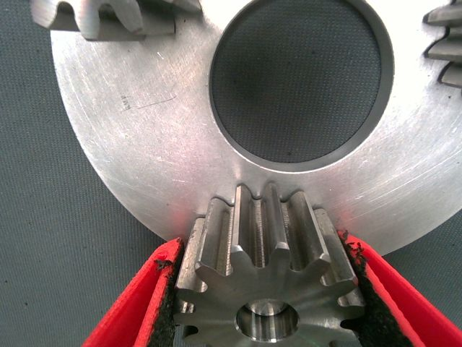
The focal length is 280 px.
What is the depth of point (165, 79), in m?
0.077
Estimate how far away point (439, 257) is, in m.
0.111
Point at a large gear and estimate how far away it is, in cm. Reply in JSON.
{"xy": [267, 275], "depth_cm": 6.8}
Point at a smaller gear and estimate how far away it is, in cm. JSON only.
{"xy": [102, 19], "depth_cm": 5.0}
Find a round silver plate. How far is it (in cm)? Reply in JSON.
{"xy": [137, 99], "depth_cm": 8.0}
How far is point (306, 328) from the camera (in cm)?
7.6
